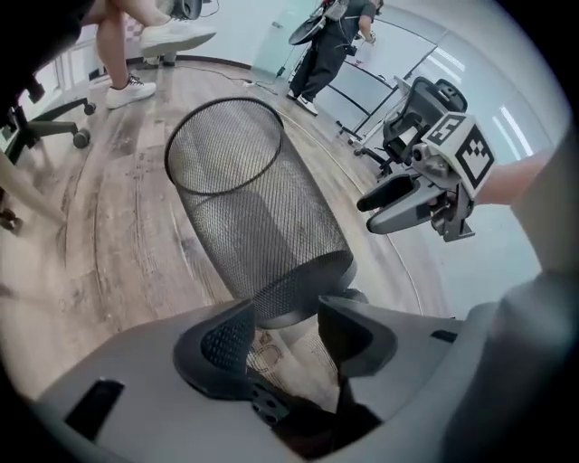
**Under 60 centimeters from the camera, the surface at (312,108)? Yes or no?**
no

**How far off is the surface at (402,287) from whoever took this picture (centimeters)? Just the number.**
55.2

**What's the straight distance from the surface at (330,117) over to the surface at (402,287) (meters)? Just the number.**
2.375

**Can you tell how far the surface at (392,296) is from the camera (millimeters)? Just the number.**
481

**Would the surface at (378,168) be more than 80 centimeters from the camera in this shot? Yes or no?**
yes

